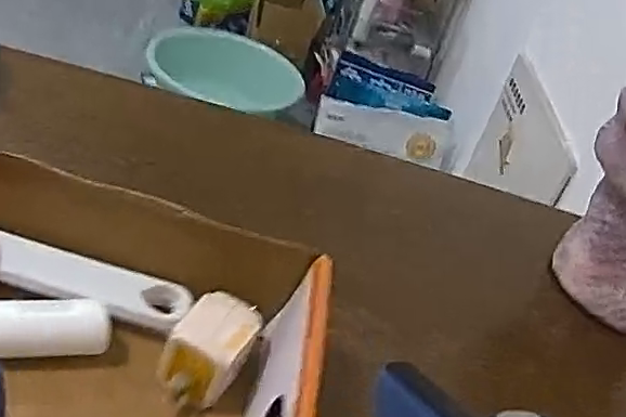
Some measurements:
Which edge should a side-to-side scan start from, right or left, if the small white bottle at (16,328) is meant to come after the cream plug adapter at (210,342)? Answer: right
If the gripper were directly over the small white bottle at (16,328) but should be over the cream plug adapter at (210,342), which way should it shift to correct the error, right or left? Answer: right
